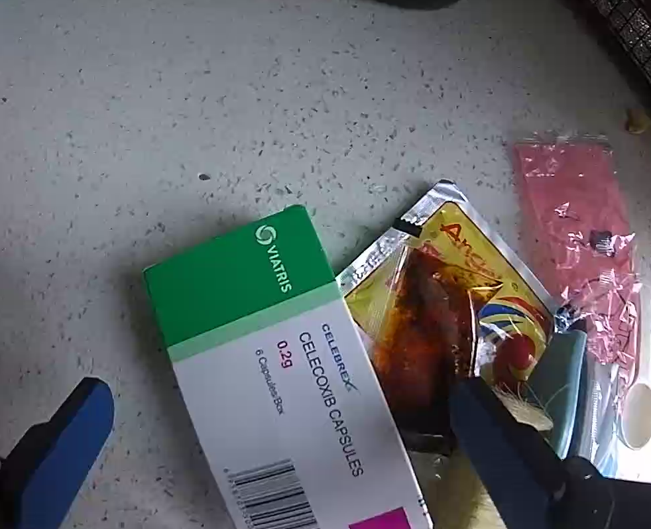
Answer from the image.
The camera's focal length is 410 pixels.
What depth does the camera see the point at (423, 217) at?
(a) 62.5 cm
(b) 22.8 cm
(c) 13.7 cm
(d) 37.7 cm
c

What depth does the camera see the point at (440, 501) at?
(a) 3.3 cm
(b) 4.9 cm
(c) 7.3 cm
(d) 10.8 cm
d

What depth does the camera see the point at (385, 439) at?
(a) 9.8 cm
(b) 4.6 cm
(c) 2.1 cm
a

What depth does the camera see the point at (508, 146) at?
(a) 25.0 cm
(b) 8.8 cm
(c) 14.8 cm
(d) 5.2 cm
c

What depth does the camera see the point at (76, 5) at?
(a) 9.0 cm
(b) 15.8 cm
b

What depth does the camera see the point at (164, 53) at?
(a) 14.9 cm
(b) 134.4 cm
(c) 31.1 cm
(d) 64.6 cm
a

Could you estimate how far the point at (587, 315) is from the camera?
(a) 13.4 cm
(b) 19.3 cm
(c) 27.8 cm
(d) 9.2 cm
a

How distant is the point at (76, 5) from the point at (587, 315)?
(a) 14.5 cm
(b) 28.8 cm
b

